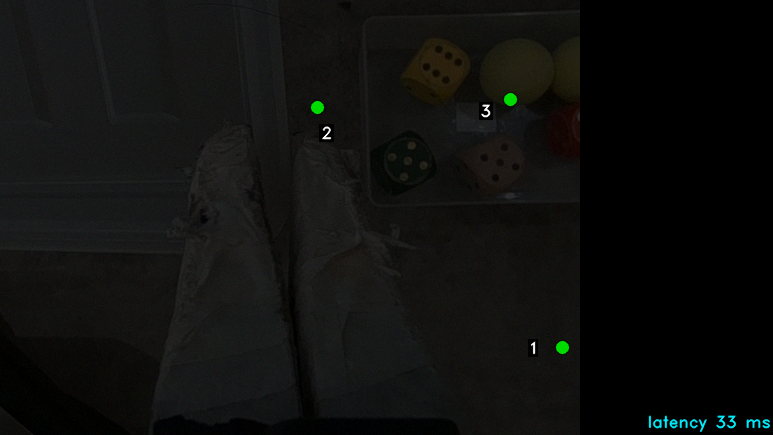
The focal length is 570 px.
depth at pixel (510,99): 58.8 cm
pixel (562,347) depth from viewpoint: 64.1 cm
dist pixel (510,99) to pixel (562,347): 26.6 cm
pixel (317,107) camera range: 62.2 cm
